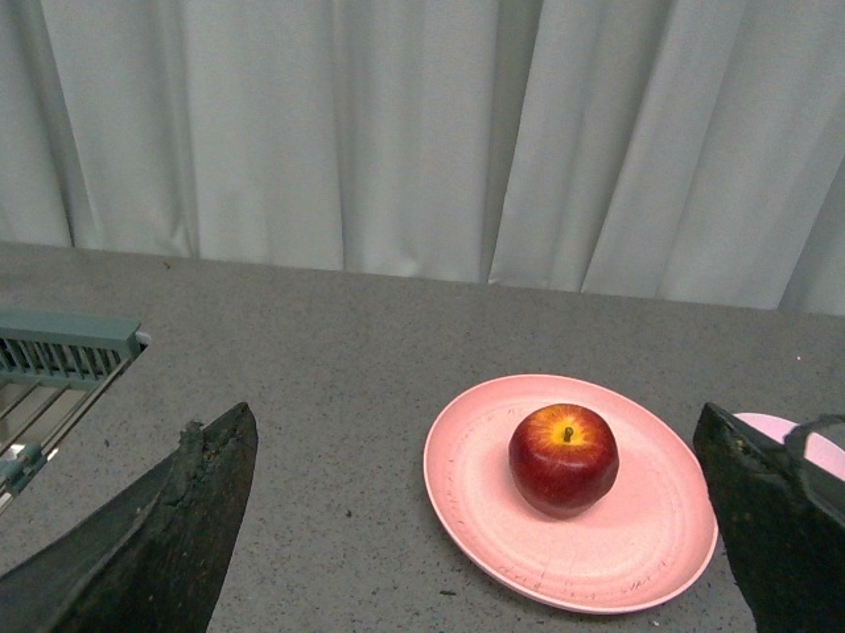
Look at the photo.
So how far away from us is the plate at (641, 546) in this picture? 39.0 cm.
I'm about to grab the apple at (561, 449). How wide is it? 8.2 cm.
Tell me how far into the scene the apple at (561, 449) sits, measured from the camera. 37.7 cm.
